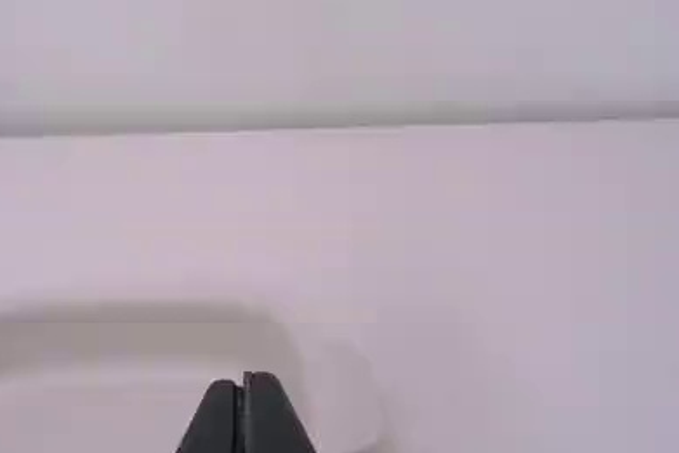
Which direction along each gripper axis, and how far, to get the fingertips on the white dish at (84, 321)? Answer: 8.1 centimetres to the left, 15.2 centimetres down, 20.7 centimetres forward
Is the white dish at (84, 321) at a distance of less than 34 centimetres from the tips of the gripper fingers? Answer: yes
